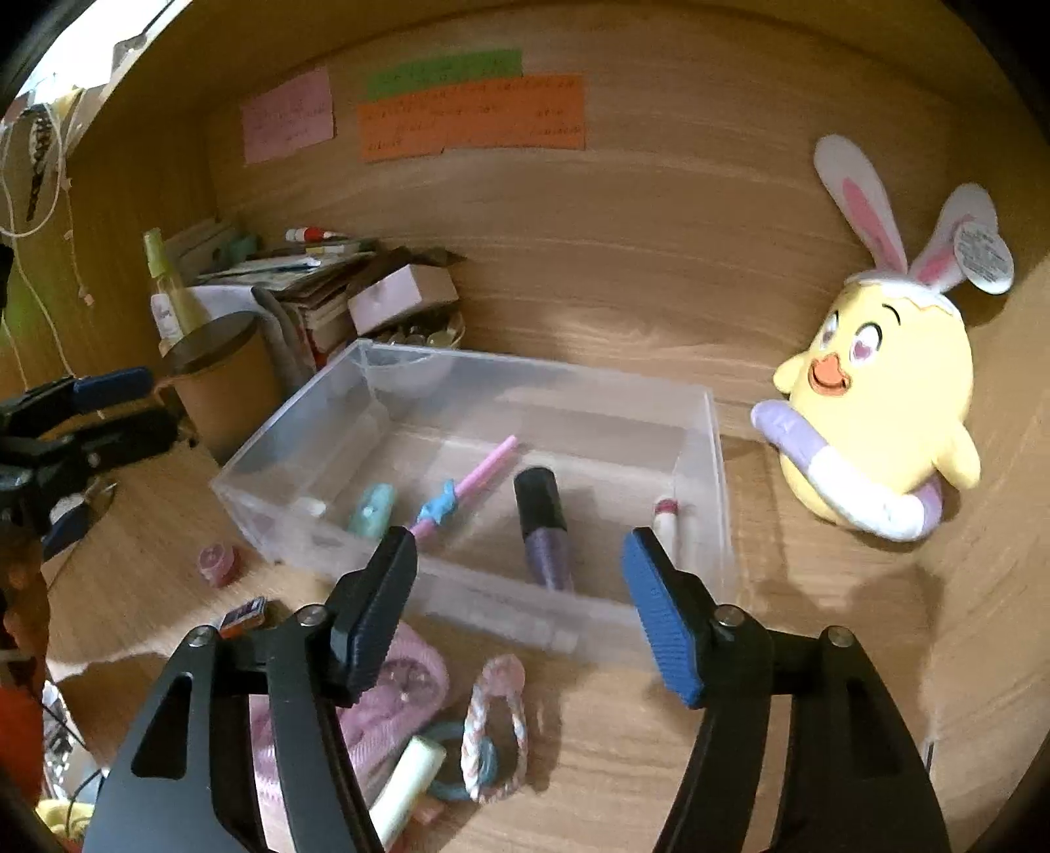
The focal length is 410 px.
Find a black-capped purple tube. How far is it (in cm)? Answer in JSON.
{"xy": [545, 525], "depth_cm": 22.0}
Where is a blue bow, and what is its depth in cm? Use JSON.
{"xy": [438, 508], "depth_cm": 24.7}
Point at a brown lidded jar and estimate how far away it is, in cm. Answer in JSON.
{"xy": [224, 380], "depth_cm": 24.2}
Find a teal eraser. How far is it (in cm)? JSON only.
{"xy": [373, 510], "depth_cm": 24.2}
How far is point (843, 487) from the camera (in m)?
0.169
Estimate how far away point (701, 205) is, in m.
0.251
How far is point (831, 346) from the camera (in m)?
0.202
